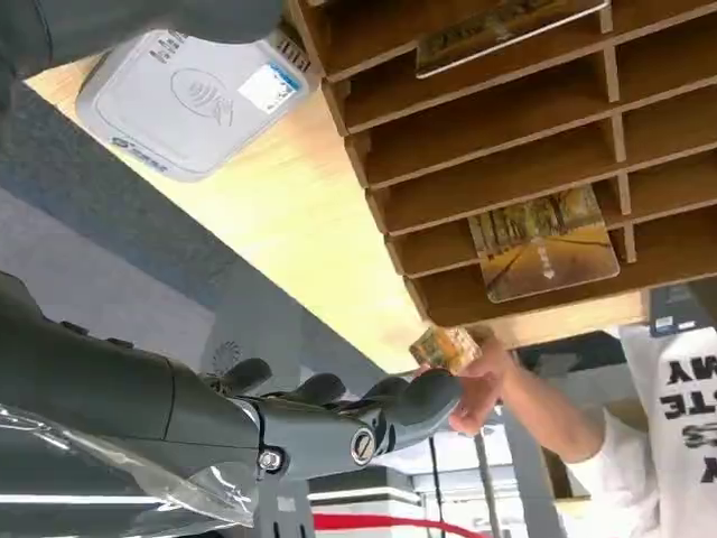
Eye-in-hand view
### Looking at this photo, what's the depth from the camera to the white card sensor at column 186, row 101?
Around 25.5cm

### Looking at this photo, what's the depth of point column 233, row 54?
Around 23.5cm

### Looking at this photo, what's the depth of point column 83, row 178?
Around 135.8cm

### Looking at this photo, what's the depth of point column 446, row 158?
Around 20.9cm

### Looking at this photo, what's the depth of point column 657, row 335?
Around 61.1cm

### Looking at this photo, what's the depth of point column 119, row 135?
Around 27.0cm

